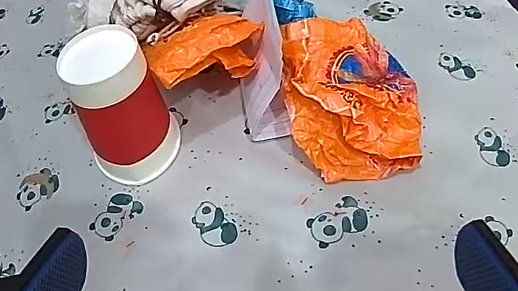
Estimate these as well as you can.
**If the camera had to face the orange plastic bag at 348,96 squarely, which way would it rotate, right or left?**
Right.

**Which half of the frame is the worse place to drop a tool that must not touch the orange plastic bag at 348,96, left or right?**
Right.

